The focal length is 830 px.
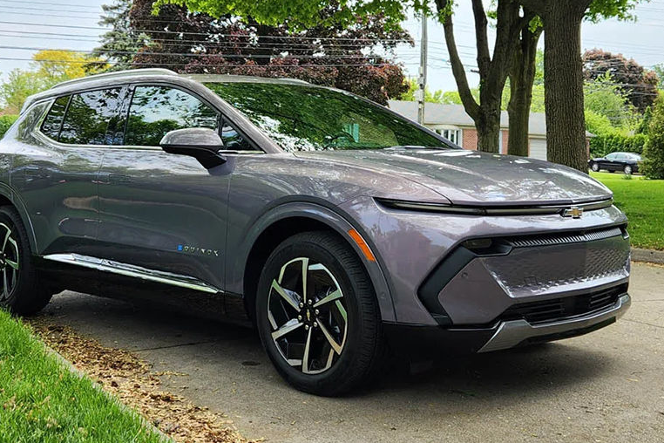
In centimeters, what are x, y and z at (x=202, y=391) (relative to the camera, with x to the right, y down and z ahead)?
(-70, 92, 446)

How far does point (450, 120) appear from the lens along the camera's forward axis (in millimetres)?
62657

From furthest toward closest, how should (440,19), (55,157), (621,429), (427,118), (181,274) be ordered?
(427,118), (440,19), (55,157), (181,274), (621,429)

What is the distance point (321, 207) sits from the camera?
14.0 feet

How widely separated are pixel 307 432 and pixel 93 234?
243cm

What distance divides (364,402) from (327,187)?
1.12m

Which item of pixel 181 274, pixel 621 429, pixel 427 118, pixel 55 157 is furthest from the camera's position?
pixel 427 118

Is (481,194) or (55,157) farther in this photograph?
(55,157)

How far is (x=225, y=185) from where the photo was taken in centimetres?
474

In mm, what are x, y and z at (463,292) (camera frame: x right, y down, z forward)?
(608, 330, 3876)

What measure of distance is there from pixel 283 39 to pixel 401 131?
38926mm

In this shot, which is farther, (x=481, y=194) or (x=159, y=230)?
(x=159, y=230)

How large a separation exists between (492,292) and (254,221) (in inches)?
54.7

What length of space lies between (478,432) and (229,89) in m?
2.64

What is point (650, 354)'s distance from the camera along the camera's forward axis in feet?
17.5

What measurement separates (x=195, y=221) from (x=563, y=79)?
29.3 feet

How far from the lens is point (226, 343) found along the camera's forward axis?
18.3 ft

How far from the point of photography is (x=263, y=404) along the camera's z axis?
425 cm

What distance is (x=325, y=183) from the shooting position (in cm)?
430

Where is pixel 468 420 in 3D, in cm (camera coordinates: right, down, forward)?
(66, 96, 401)

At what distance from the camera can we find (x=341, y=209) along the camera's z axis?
418 centimetres

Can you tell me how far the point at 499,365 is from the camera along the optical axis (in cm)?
497
